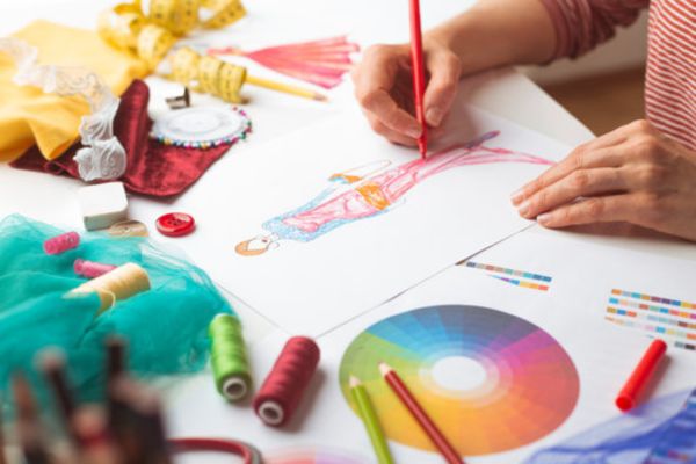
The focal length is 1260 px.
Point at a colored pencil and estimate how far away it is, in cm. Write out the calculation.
Pixel: (284, 88)
Opposite edges: (246, 78), (326, 99)
Apparent size = sqrt((326 - 246)^2 + (99 - 78)^2) = 83 px
Actual size: about 7.2 cm
Depth = focal length * actual size / apparent size = 1260 * 7.2 / 83 = 109.3 cm
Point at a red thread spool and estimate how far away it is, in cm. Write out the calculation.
Pixel: (287, 381)
Opposite edges: (266, 423), (309, 339)
Apparent size = sqrt((309 - 266)^2 + (423 - 339)^2) = 94 px
Actual size: about 5.7 cm
Depth = focal length * actual size / apparent size = 1260 * 5.7 / 94 = 76.4 cm
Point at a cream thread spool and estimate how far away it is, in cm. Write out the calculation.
Pixel: (116, 284)
Opposite edges: (71, 294), (147, 276)
Apparent size = sqrt((147 - 71)^2 + (294 - 276)^2) = 78 px
Actual size: about 5.0 cm
Depth = focal length * actual size / apparent size = 1260 * 5.0 / 78 = 80.8 cm
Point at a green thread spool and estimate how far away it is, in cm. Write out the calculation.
Pixel: (229, 357)
Opposite edges: (222, 314), (236, 400)
Apparent size = sqrt((236 - 222)^2 + (400 - 314)^2) = 87 px
Actual size: about 5.3 cm
Depth = focal length * actual size / apparent size = 1260 * 5.3 / 87 = 76.8 cm
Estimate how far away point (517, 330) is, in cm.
80.3
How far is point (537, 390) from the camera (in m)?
0.76
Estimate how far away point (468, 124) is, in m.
1.03
